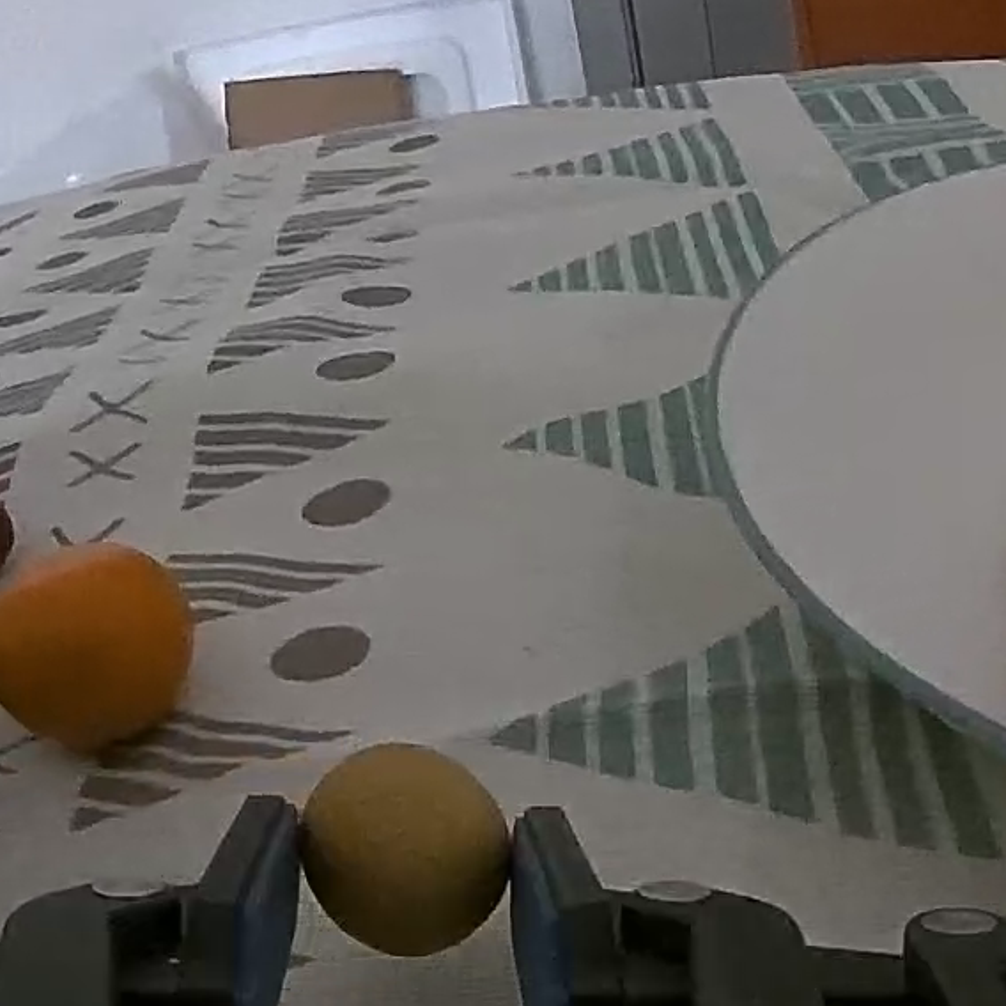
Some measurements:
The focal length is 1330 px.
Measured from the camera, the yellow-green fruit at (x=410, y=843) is 13.2 centimetres away.
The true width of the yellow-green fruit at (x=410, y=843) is 2.1 centimetres.
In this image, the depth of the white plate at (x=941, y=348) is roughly 24.6 centimetres.
